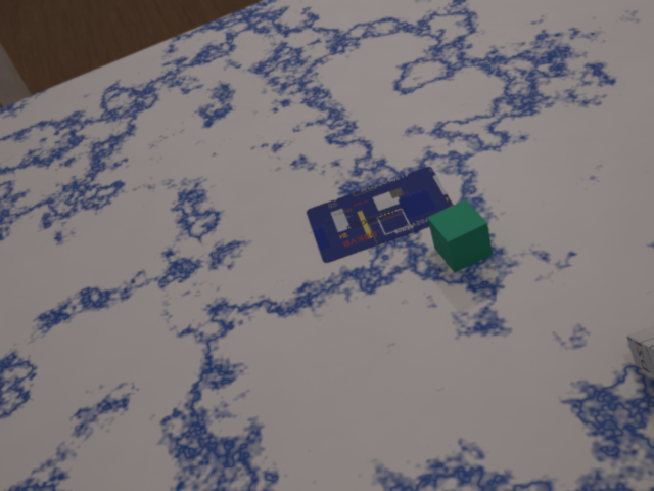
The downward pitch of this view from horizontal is 41 degrees.
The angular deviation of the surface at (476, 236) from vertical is 0 degrees.
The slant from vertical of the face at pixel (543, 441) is 90 degrees.
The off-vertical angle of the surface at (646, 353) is 0 degrees.
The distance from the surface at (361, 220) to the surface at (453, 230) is 0.08 metres.
